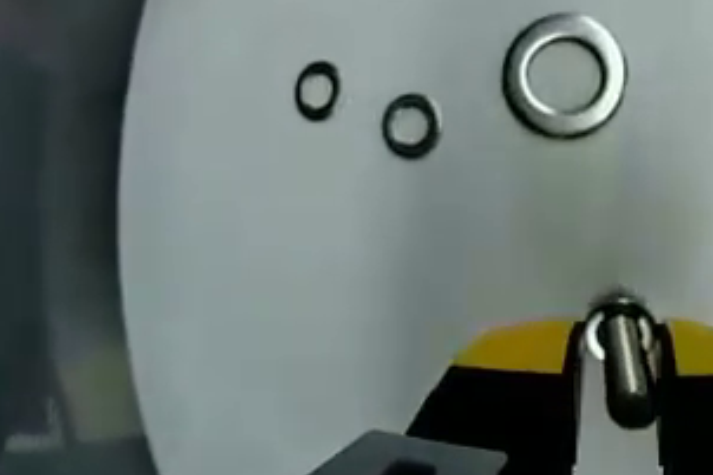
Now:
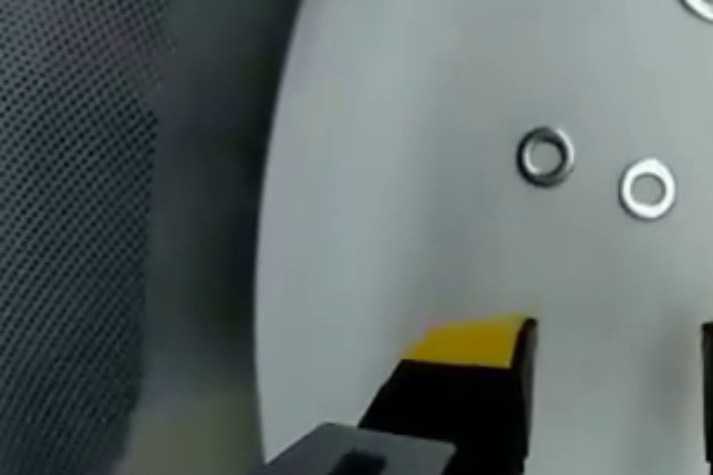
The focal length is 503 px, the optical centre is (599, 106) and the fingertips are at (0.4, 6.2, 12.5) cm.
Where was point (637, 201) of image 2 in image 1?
[401, 137]
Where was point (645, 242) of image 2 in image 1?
[408, 180]
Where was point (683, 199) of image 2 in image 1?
[448, 136]
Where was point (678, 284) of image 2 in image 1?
[445, 231]
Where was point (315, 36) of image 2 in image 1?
out of view
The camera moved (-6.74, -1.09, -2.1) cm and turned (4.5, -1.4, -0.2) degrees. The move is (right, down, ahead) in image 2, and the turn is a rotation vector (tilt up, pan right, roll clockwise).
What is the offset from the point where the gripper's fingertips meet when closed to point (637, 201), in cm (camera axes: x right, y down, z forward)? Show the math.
In image 1: (401, 137)
Lens distortion: small
Without the rotation = (401, 137) rotated by (-4.5, 1.4, 0.2) degrees = (413, 176)
Shift in x = 413 - 637 = -224 px
Pixels from centre = 413 - 599 = -186 px
Depth = (focal length * move right - pixels from centre * move ahead) / shift = (503 * (-6.74) - (-186) * (-2.1)) / (-224) = (-3390.22 - 390.6) / (-224) = -3780.82 / (-224) = 16.9 cm
Right of the camera = (x - centre x) * depth / focal length = (637 - 599) * 16.9 / 503 = 1.3 cm
Down from the camera = (y - centre y) * depth / focal length = (201 - 106) * 16.9 / 503 = 3.2 cm
Offset = (right, down, depth) - fingertips = (1.3, 3.2, 16.9) - (0.4, 6.2, 12.5) = (0.9, -3.0, 4.4) cm
Is that point where the fingertips would close? no
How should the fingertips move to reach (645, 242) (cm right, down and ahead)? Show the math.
In image 1: (408, 180)
Lens distortion: small
Without the rotation = (408, 180) rotated by (-4.5, 1.4, 0.2) degrees = (419, 219)
Shift in x = 419 - 645 = -226 px
Pixels from centre = 419 - 599 = -180 px
Depth = (focal length * move right - pixels from centre * move ahead) / shift = (503 * (-6.74) - (-180) * (-2.1)) / (-226) = (-3390.22 - 378) / (-226) = -3768.22 / (-226) = 16.7 cm
Right of the camera: about 1.6 cm
Down from the camera: about 4.7 cm
Offset = (right, down, depth) - fingertips = (1.6, 4.7, 16.7) - (0.4, 6.2, 12.5) = (1.2, -1.5, 4.2) cm
Is that point where the fingertips would close? no
